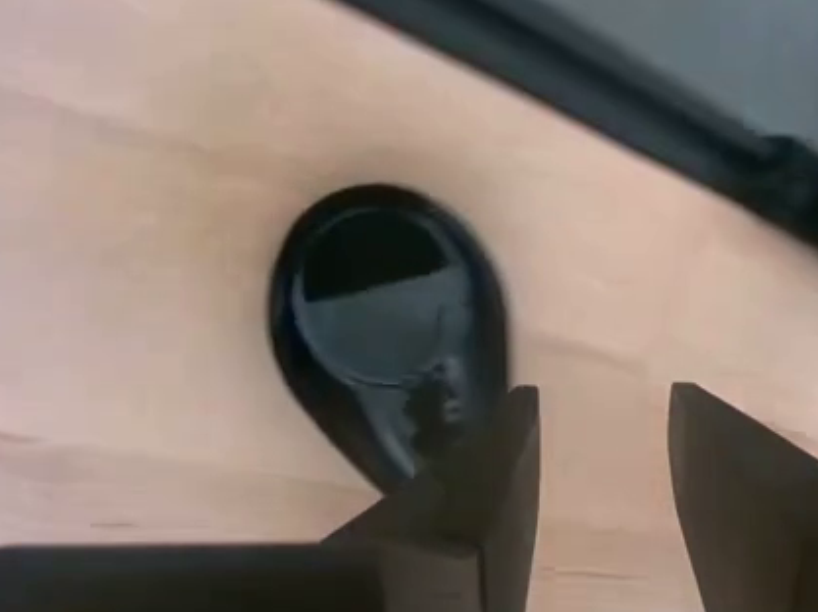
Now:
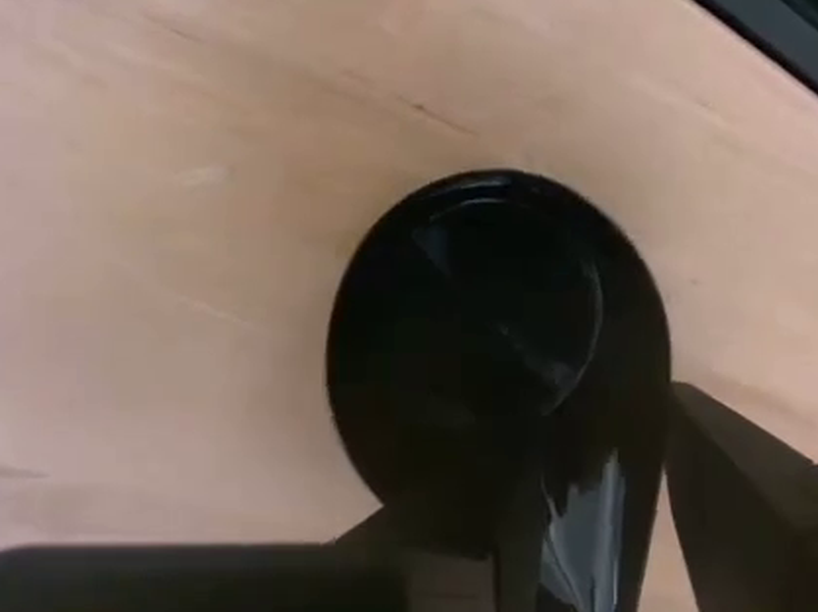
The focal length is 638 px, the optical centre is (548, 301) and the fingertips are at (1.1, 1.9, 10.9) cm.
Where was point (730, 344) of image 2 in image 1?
[550, 308]
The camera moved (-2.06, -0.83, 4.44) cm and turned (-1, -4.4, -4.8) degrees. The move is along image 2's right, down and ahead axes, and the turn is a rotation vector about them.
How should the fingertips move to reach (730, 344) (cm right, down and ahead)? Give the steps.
In image 1: (550, 308)
Lens distortion: small
With the camera's turn undone = (550, 308) rotated by (1, 4.4, 4.8) degrees = (599, 299)
Shift in x = 599 - 730 = -131 px
Pixels from centre = 599 - 548 = 51 px
Depth = (focal length * move right - pixels from centre * move ahead) / shift = (638 * (-2.06) - 51 * 4.44) / (-131) = (-1314.28 - 226.44) / (-131) = -1540.72 / (-131) = 11.8 cm
Right of the camera = (x - centre x) * depth / focal length = (730 - 548) * 11.8 / 638 = 3.4 cm
Down from the camera = (y - centre y) * depth / focal length = (344 - 301) * 11.8 / 638 = 0.8 cm
From the fingertips = (right, down, depth) - fingertips = (3.4, 0.8, 11.8) - (1.1, 1.9, 10.9) = (2.3, -1.1, 0.9) cm
Is that point where the fingertips would close? maybe
